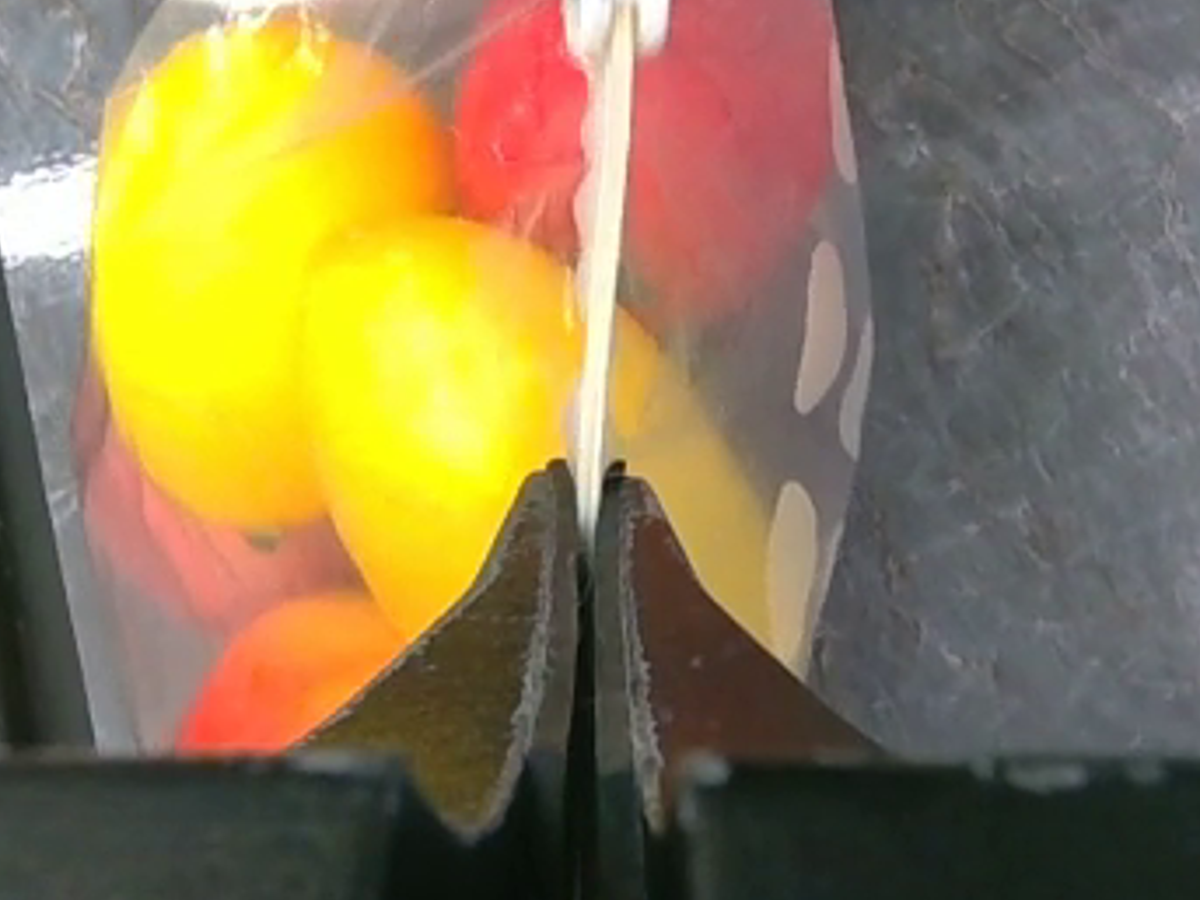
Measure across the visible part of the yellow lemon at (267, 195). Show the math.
Physical span ≈ 7.8 cm
Edges: (149, 478), (335, 36)
Span in pixels = sqrt((335 - 149)^2 + (478 - 36)^2) = 480 px
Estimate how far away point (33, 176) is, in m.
0.364
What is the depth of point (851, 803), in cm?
3.3
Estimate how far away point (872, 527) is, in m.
0.365
